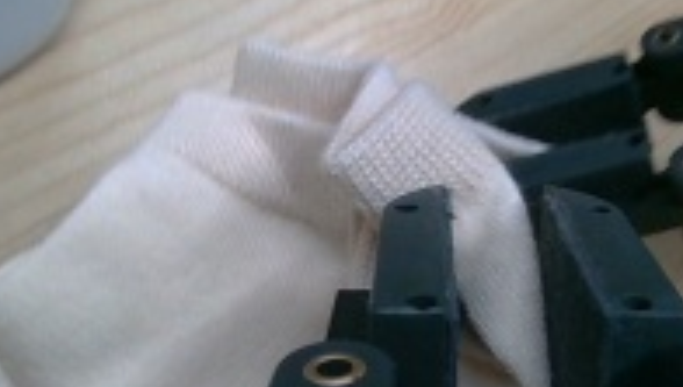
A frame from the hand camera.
Question: Which is farther from the spot the photo was taken from, the point at 534,141 or the point at 405,141?
Answer: The point at 534,141

Question: For this image, determine the depth of the cloth at 189,263. In millimetres, please.
Answer: ~110 mm

Question: What's the distance to the point at 545,57 from the camera position? In millimetres, please.
Answer: ~195 mm

Question: Pick the farther one: the point at 555,374 or the point at 165,196.
Answer: The point at 165,196

Question: From this vantage point, how far off is the point at 102,186? In millimetres, please.
Answer: ~111 mm

Question: What's the camera depth reading for the point at 169,294? In millimetres, please.
Answer: ~107 mm

Question: Any idea how far the cloth at 189,263 is from the point at 102,186? In millimetres, please.
Answer: ~16 mm

